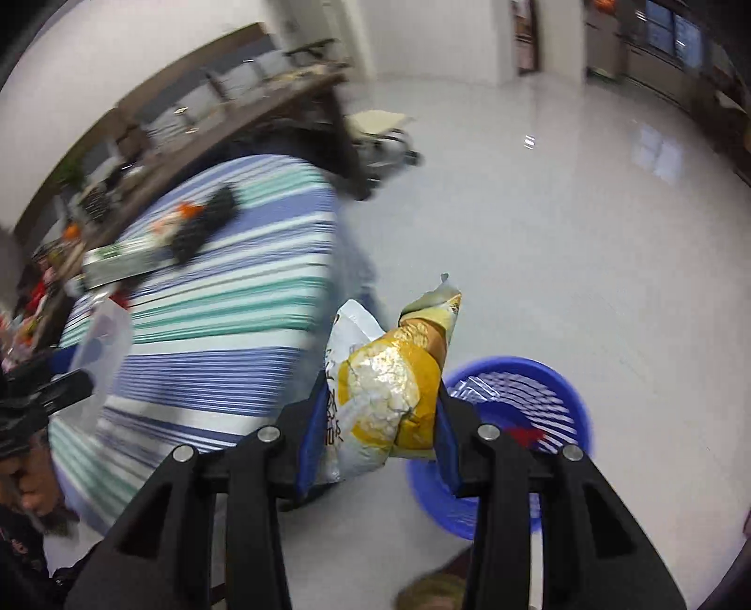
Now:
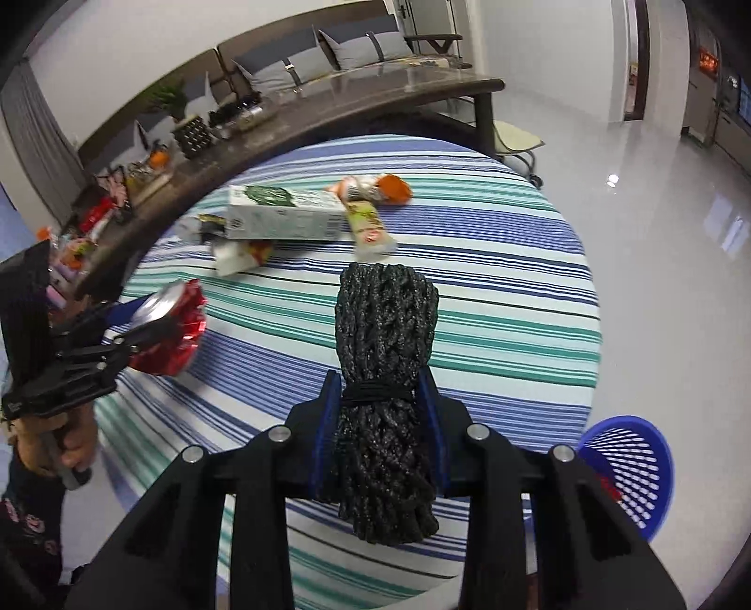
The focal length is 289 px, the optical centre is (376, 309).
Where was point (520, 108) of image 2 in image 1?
[411, 91]
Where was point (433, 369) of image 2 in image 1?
[188, 341]
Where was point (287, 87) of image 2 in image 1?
[180, 132]
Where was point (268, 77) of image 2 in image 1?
[163, 125]
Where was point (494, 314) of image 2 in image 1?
[231, 289]
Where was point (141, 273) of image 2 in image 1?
[68, 331]
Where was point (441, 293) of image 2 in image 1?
[203, 285]
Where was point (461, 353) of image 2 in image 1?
[204, 325]
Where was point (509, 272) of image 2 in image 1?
[252, 252]
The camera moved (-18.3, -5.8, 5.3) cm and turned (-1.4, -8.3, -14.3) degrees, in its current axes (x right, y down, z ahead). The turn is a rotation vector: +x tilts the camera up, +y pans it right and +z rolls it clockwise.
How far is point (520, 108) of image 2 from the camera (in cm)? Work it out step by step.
Same point in image 1: (411, 91)
Lens distortion: too large to triangulate
Depth ≈ 154.7 cm
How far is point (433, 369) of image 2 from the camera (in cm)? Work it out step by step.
Same point in image 1: (188, 341)
Lens distortion: too large to triangulate
Depth ≈ 19.9 cm
